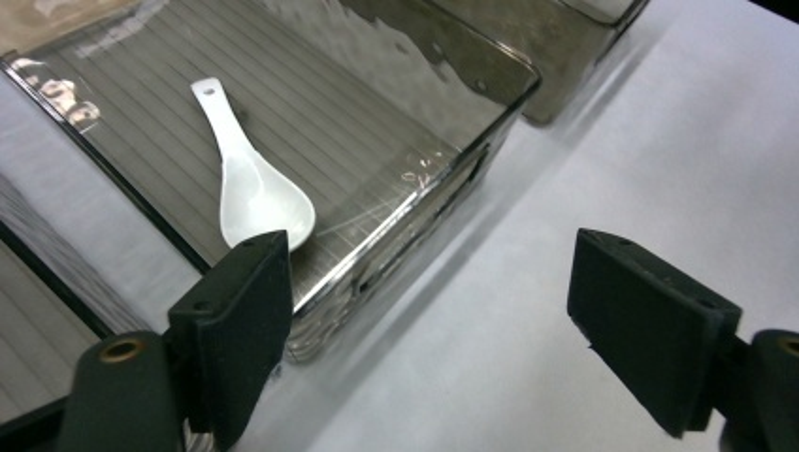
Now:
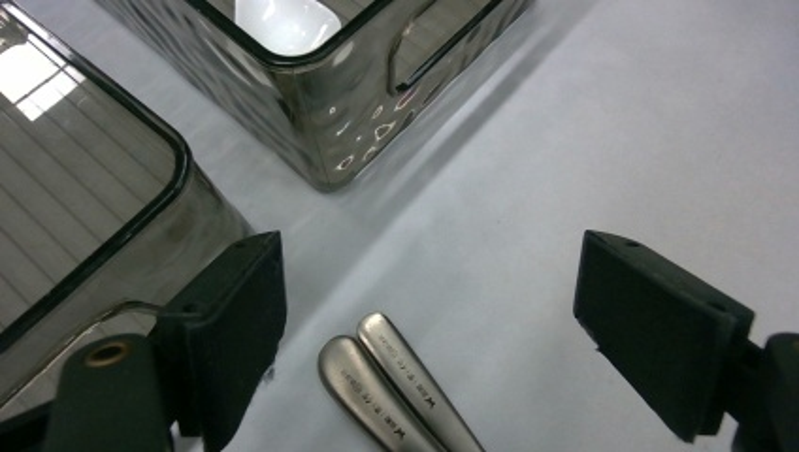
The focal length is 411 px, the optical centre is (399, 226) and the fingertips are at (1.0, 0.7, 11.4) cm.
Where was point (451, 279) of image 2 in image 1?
out of view
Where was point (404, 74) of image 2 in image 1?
[368, 277]
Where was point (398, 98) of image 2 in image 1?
[362, 292]
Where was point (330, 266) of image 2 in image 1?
[296, 438]
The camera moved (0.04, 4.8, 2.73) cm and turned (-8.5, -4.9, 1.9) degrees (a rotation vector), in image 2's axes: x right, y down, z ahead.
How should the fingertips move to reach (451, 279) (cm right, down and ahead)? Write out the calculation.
Match in image 1: out of view, so can't triangulate
Depth by eye ≈ 15.5 cm
Right of the camera = (x - centre x) * depth / focal length = (451 - 399) * 15.5 / 411 = 2.0 cm
Down from the camera = (y - centre y) * depth / focal length = (279 - 226) * 15.5 / 411 = 2.0 cm
From the fingertips = (right, down, depth) - fingertips = (2.0, 2.0, 15.5) - (1.0, 0.7, 11.4) = (1.0, 1.3, 4.1) cm
Would the fingertips close on that exact spot? no
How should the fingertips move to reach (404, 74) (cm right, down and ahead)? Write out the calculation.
Match in image 1: (368, 277)
Lens distortion: small
Corrected for the turn = (368, 277) rotated by (8.5, 4.9, -1.9) degrees = (404, 216)
Parallax in y = 216 - 74 = 142 px
Pixels from centre = 216 - 226 = -10 px
Depth = (focal length * move down - pixels from centre * move ahead) / parallax = (411 * 4.8 - (-10) * 2.73) / 142 = (1972.8 - (-27.3)) / 142 = 2000.1 / 142 = 14.1 cm
Right of the camera = (x - centre x) * depth / focal length = (404 - 399) * 14.1 / 411 = 0.2 cm
Down from the camera = (y - centre y) * depth / focal length = (74 - 226) * 14.1 / 411 = -5.2 cm
From the fingertips = (right, down, depth) - fingertips = (0.2, -5.2, 14.1) - (1.0, 0.7, 11.4) = (-0.8, -5.9, 2.7) cm
Would the fingertips close on that exact spot? no
